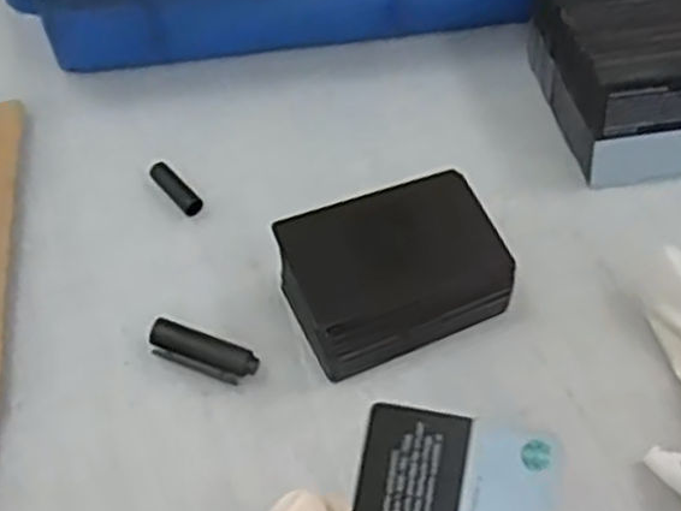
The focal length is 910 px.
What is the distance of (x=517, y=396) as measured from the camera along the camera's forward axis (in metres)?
0.367

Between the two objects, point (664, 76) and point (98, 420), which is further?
point (664, 76)

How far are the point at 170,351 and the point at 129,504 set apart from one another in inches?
2.46

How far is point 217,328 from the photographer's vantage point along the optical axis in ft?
1.243

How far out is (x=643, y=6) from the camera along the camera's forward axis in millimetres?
434

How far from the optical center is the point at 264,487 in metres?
0.345

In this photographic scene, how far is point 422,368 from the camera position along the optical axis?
1.209 feet

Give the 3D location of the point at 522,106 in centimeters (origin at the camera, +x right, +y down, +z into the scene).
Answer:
(9.2, -7.5, 45.8)

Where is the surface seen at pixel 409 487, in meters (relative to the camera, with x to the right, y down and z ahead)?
(0.018, 0.059, 0.229)

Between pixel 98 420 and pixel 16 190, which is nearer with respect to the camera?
pixel 98 420

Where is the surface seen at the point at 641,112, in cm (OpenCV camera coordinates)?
(13.8, -6.5, 41.3)

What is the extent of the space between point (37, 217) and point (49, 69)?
0.096 meters

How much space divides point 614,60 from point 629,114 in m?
0.026

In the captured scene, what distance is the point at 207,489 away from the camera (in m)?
0.344

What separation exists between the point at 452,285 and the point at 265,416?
0.093m

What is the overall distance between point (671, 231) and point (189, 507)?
0.831 feet

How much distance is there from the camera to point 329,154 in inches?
17.30

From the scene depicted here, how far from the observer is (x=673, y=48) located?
421 millimetres

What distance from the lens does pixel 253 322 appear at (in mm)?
382

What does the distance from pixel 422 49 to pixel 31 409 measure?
0.877 feet
